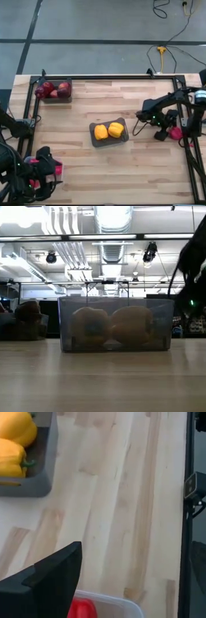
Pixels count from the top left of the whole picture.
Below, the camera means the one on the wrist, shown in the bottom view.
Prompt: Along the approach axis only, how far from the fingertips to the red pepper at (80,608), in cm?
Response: 9.3

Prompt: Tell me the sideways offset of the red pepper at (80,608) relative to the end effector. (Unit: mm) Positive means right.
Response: -63

